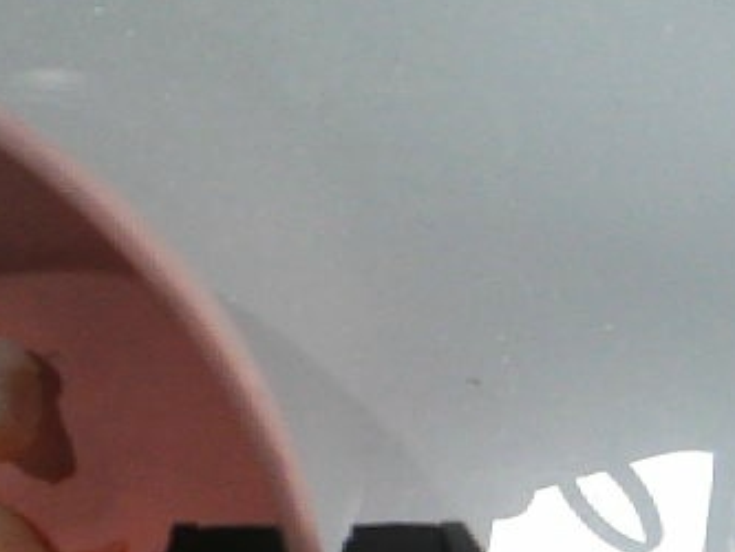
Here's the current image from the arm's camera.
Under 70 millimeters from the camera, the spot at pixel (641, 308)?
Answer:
no
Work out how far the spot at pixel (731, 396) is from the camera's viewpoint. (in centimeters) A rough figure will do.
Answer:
16
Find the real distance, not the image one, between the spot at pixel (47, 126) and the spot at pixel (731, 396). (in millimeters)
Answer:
110
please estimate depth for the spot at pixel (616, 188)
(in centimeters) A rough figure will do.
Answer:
16
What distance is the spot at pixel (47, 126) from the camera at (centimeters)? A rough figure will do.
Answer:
16
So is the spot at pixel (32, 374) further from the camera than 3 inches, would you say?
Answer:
yes
